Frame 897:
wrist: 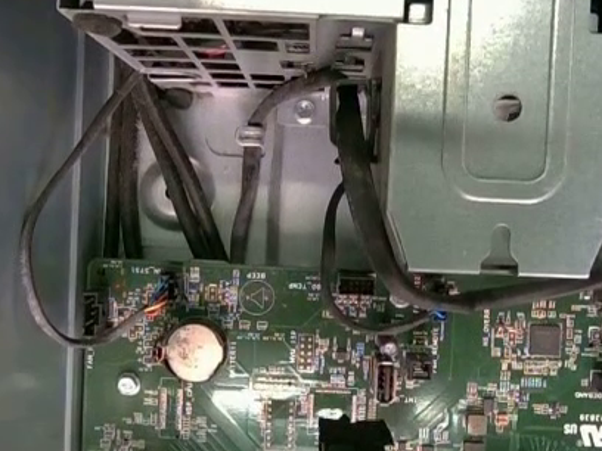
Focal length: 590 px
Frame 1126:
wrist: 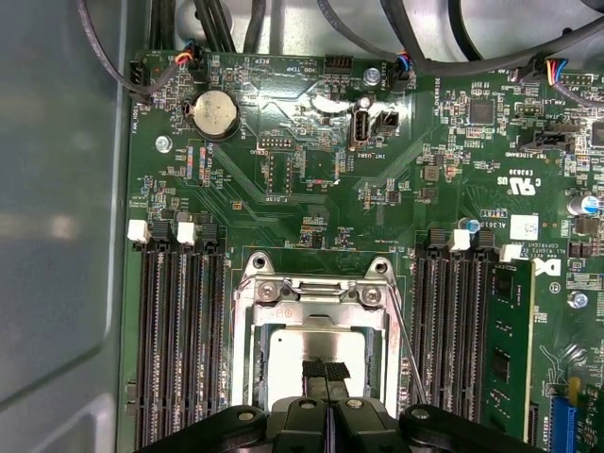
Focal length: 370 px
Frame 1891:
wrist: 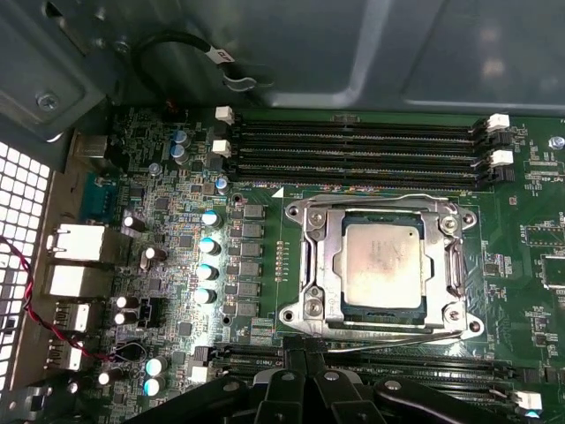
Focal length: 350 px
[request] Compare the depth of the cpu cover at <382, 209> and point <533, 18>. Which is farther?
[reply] I think the cpu cover at <382, 209>.
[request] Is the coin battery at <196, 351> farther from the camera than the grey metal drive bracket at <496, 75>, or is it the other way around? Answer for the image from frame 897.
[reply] Looks like the coin battery.
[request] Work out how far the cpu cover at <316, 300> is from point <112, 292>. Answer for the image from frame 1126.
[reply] ~9.1 centimetres
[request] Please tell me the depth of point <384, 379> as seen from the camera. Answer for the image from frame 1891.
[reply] 10.8 centimetres from the camera.
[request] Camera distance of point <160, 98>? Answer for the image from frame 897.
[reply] Roughly 21.9 centimetres from the viewpoint.
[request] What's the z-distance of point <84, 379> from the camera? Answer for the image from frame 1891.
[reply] It's about 17.3 centimetres away.
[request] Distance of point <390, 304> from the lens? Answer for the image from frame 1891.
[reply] Somewhere near 17.3 centimetres.
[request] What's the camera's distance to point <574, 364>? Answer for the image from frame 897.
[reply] Somewhere near 20.4 centimetres.
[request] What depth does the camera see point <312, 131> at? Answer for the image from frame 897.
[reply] Close to 21.7 centimetres.
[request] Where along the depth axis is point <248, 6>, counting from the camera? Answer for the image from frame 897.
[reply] It's 12.4 centimetres away.
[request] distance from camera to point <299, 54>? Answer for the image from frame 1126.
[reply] It's 18.6 centimetres away.
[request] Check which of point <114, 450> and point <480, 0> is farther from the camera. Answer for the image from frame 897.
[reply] Point <114, 450> is deeper.
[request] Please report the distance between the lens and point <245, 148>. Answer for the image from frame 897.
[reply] 21.8 centimetres or so.
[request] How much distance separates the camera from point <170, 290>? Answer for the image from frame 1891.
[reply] 18.7 centimetres or so.
